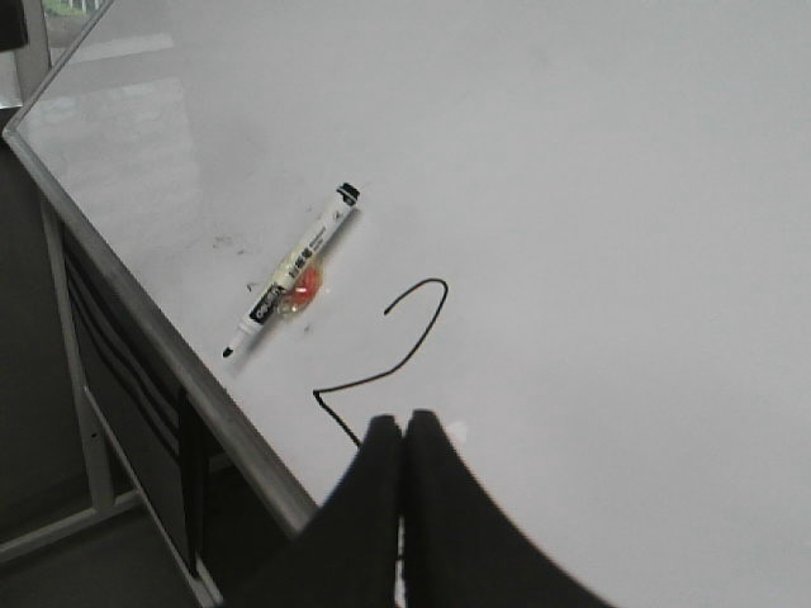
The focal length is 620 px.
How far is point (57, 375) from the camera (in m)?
1.035
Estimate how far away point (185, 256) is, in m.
0.496
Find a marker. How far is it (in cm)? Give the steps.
Position in the image: (342, 205)
Endpoints: (223, 356), (353, 188)
Apparent size = √((353 - 223)² + (356 - 188)²) = 212 px
Physical size ≈ 13.6 cm
Distance from the camera = focal length · physical size / apparent size = 620 · 13.6 / 212 = 39.8 cm
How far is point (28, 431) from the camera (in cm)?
106.6
